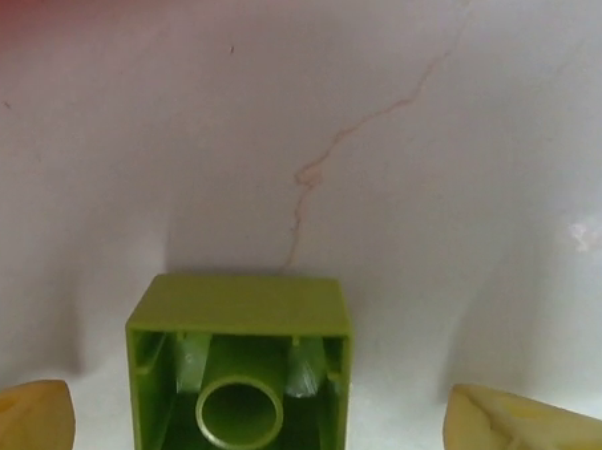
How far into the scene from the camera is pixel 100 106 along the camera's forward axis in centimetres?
8.4

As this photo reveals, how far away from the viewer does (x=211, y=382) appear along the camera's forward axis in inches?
3.04

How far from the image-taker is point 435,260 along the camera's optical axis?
9.4 cm

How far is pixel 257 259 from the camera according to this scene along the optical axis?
0.09 m

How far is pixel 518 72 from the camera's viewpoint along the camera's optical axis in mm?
86

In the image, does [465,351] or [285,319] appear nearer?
[285,319]

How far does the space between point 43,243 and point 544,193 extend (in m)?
0.09

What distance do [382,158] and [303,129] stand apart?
0.01 m

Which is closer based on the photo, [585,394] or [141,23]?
[141,23]

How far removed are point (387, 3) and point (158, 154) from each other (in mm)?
44

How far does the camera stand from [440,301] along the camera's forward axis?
9.7 cm

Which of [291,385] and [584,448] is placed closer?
[584,448]

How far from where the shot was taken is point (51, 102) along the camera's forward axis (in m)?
0.08

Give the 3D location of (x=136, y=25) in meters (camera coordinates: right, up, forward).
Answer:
(-0.026, 0.032, 0.081)

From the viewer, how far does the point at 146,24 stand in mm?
81

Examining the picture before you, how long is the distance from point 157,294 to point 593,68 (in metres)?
0.08

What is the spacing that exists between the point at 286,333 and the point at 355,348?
0.091 feet

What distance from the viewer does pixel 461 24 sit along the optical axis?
83mm

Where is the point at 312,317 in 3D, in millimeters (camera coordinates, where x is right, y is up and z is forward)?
(2, -14, 79)

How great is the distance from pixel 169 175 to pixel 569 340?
0.257ft

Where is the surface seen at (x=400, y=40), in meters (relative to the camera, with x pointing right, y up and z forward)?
(0.016, 0.029, 0.084)
